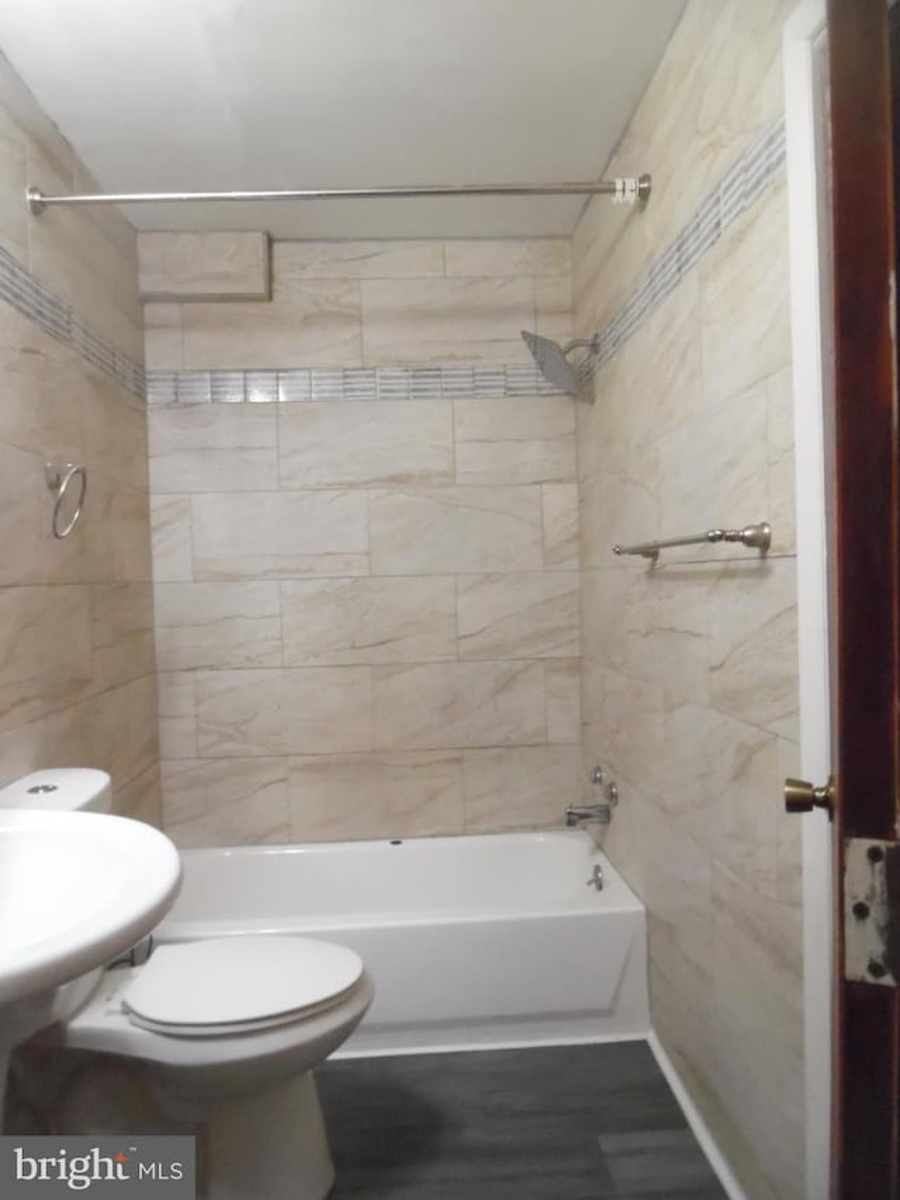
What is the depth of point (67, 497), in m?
1.71
